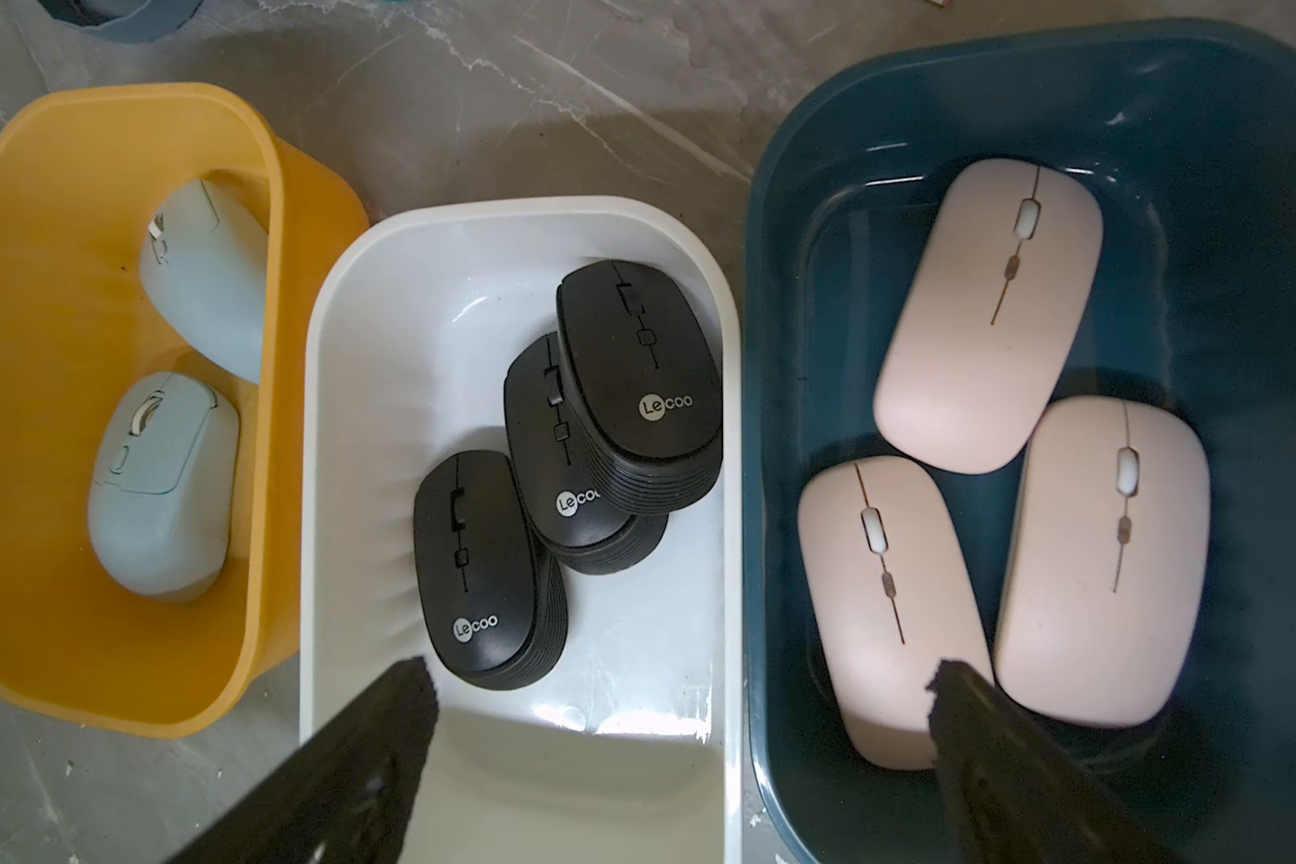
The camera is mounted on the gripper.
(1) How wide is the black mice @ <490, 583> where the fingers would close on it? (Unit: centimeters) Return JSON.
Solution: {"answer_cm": 5.9}
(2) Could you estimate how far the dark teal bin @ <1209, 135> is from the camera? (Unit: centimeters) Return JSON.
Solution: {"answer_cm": 17.3}
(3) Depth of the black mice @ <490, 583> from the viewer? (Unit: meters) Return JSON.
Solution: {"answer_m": 0.228}
